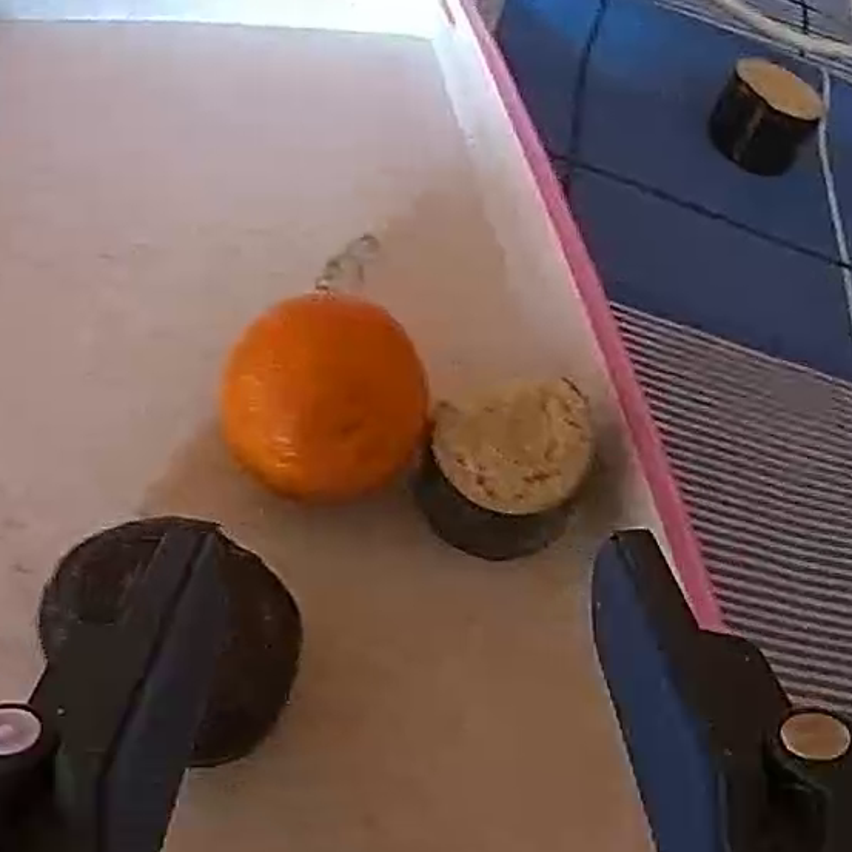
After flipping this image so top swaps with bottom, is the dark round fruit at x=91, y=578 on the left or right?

left

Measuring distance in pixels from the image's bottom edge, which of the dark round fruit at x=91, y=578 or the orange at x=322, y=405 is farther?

the orange

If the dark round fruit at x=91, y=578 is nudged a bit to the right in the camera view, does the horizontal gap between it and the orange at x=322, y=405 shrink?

yes

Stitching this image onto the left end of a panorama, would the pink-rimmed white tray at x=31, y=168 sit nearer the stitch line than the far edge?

no

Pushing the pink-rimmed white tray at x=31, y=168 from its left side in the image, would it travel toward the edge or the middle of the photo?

the middle

